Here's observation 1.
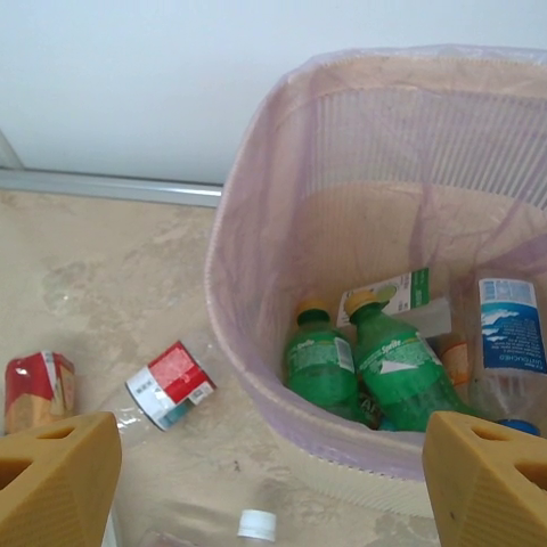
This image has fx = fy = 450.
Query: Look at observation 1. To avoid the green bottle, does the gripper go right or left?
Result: Left.
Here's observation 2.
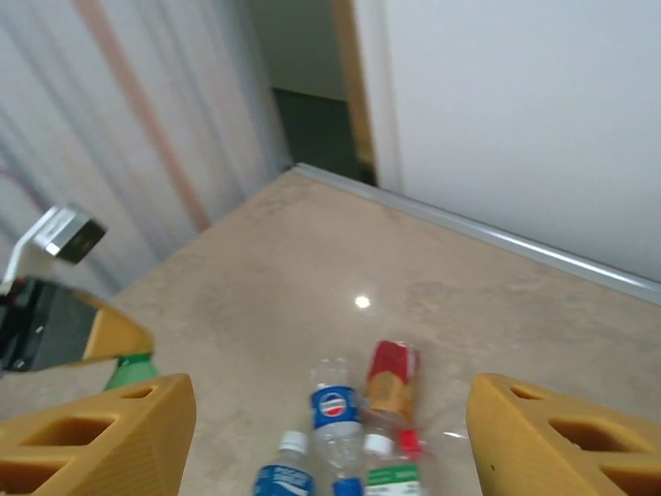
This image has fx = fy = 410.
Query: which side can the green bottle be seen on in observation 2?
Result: Left.
